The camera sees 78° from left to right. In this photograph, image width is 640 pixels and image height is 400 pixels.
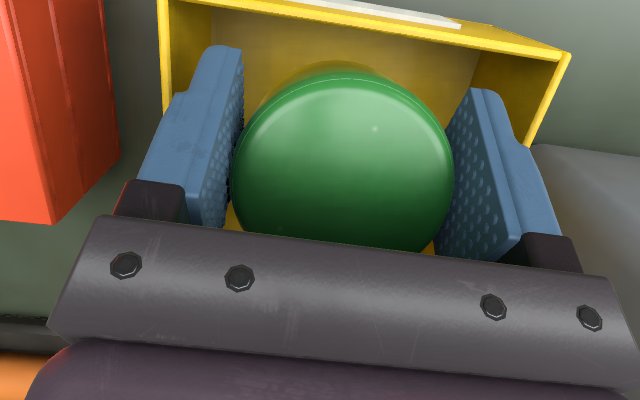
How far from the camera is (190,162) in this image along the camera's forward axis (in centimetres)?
8.3

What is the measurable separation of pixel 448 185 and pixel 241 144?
5.7 cm

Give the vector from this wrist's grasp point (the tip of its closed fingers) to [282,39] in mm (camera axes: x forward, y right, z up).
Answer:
(37, -24, 40)

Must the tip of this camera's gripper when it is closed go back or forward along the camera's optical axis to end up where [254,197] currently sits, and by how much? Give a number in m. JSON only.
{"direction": "back", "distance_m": 0.020}

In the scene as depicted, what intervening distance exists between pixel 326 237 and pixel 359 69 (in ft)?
0.159

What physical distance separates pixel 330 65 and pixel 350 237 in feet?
0.171

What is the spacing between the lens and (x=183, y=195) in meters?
0.079

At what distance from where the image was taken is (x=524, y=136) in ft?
0.427

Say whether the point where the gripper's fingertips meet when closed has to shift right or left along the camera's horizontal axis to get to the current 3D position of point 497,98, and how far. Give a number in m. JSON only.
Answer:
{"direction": "right", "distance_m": 0.043}

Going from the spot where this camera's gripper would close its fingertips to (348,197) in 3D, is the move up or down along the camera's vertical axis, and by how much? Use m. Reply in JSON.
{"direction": "down", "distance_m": 0.027}

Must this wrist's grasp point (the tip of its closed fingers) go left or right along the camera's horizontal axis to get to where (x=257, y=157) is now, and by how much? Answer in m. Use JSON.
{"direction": "left", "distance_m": 0.025}

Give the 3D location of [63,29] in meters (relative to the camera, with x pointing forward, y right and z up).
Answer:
(0.134, -0.087, 0.058)

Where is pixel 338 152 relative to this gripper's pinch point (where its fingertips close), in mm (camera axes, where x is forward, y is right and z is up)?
(-25, -3, -15)

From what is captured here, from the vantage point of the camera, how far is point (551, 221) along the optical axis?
8.9cm

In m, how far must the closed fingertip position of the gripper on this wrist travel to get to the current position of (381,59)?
0.056

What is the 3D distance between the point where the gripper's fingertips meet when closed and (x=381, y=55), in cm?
5.7

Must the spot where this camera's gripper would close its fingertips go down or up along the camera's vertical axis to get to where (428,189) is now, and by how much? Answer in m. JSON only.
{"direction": "down", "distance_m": 0.025}

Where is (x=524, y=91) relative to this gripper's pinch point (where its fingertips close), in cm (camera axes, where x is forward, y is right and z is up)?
(0.5, 6.1, 0.9)

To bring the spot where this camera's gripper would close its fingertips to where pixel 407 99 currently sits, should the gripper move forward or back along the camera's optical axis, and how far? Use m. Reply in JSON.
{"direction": "back", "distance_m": 0.028}

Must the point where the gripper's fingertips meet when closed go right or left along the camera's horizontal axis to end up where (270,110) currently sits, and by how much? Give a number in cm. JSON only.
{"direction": "left", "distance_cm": 2.1}
